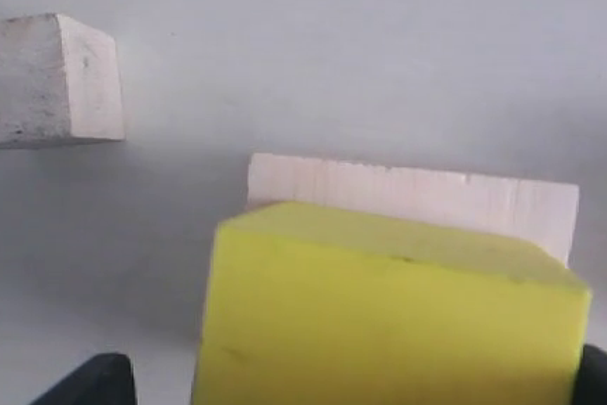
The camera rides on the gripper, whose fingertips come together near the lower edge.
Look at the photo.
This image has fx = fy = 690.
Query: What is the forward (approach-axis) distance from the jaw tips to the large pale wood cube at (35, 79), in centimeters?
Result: Approx. 11.9 cm
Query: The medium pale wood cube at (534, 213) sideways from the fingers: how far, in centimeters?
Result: Right: 4.5 cm
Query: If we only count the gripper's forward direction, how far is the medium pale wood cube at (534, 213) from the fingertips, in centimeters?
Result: Approx. 5.2 cm
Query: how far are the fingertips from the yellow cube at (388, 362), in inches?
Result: Approx. 0.6 in
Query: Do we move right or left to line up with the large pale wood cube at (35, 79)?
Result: Left
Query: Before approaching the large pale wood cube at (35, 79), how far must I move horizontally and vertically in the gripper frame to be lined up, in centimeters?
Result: Left: 9.4 cm, then up: 3.5 cm
